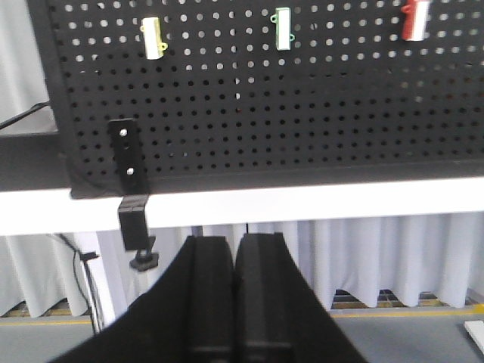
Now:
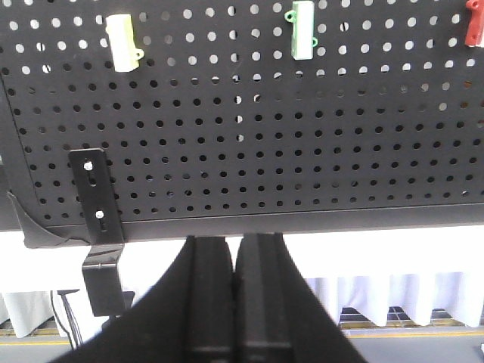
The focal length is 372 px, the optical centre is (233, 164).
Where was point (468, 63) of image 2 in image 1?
[406, 53]
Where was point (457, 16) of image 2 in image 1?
[396, 18]
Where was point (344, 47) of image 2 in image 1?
[314, 41]
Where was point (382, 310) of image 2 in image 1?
[373, 293]
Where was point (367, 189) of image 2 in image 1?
[335, 151]
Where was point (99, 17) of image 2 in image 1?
[135, 19]
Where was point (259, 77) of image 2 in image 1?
[252, 63]
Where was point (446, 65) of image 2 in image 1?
[390, 54]
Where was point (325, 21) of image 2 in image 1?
[299, 22]
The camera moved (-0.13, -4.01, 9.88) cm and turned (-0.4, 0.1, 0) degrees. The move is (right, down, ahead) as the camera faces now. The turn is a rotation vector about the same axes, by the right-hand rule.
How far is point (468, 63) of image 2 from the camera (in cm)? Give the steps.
In image 1: (406, 53)
Lens distortion: small
Corrected for the turn = (406, 53) rotated by (0.4, -0.1, 0) degrees = (406, 50)
Disparity in x = 406 - 468 = -62 px
Pixels from centre = 406 - 233 = 173 px
Depth = (focal length × move right - pixels from centre × move ahead) / disparity = (372 × (-0.13) - 173 × 9.88) / (-62) = (-48.36 - 1709.24) / (-62) = -1757.6 / (-62) = 28.3 cm
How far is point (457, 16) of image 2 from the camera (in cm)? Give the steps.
In image 1: (396, 18)
Lens distortion: small
Corrected for the turn = (396, 18) rotated by (0.4, -0.1, 0) degrees = (396, 15)
Disparity in x = 396 - 457 = -61 px
Pixels from centre = 396 - 233 = 163 px
Depth = (focal length × move right - pixels from centre × move ahead) / disparity = (372 × (-0.13) - 163 × 9.88) / (-61) = (-48.36 - 1610.44) / (-61) = -1658.8 / (-61) = 27.2 cm
